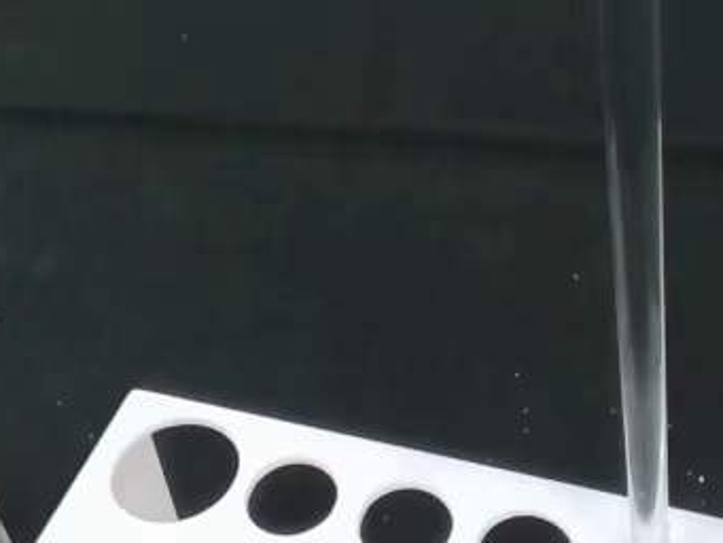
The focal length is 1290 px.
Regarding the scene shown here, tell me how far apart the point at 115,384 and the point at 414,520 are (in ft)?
0.59

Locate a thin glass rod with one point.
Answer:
(635, 183)

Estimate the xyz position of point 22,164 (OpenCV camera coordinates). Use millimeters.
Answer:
(-144, -46, 559)

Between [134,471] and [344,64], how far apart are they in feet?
0.99

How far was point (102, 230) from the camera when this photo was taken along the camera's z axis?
0.52 m

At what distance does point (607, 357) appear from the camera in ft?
1.49

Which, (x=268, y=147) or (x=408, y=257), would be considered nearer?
(x=408, y=257)

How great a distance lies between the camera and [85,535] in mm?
310

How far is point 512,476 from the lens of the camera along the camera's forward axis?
1.019 ft

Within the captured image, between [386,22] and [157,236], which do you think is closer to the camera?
[157,236]

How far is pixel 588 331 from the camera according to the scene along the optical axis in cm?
46.4

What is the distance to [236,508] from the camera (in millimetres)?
310

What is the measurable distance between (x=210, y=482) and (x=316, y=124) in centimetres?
24.5

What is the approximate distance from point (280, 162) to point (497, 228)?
10.1cm

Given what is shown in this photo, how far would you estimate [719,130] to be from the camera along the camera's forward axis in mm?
536

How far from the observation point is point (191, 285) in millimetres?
498

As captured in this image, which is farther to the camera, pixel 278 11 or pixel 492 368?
pixel 278 11

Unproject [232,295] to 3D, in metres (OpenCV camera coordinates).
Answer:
(-0.049, 0.009, 0.492)
